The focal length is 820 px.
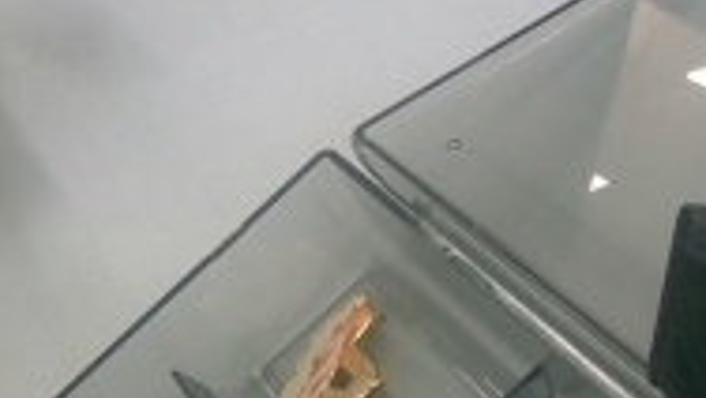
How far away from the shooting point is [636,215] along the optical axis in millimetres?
194

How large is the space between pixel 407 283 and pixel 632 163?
0.194 ft

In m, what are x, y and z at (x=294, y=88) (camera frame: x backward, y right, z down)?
(-0.256, -0.019, -0.034)

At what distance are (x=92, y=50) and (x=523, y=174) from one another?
181 mm

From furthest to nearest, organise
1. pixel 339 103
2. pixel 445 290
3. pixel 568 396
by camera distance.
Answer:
pixel 339 103 > pixel 445 290 > pixel 568 396

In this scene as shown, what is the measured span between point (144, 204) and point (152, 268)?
2.6 cm

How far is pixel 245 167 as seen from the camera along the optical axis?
0.246 metres

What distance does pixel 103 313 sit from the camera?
9.32 inches

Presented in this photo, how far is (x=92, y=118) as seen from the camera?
11.30 inches

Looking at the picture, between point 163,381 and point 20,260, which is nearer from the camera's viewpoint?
point 163,381

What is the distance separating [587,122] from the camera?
212mm

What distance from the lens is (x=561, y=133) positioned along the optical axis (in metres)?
0.212

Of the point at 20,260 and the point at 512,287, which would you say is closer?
the point at 512,287

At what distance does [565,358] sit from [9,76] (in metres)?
0.260

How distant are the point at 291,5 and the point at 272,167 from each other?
6.5cm

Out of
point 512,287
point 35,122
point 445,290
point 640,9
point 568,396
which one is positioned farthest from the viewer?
point 35,122

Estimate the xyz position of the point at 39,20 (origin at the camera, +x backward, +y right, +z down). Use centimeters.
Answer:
(-33.3, -13.2, -7.5)

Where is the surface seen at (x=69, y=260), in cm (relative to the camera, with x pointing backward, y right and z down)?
(-25.4, -9.2, 2.0)

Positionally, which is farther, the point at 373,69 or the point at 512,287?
the point at 373,69

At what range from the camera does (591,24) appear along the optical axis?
0.227 meters

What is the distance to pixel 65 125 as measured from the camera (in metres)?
0.290

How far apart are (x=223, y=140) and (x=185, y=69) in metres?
0.040

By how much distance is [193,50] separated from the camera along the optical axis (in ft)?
0.934
